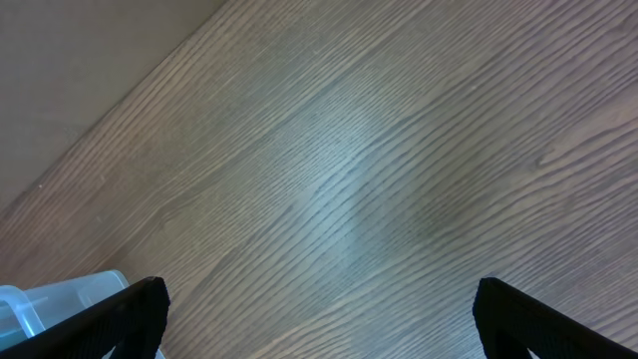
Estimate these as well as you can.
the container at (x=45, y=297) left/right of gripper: left
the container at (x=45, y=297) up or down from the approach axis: down
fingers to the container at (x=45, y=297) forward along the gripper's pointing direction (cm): 17.6
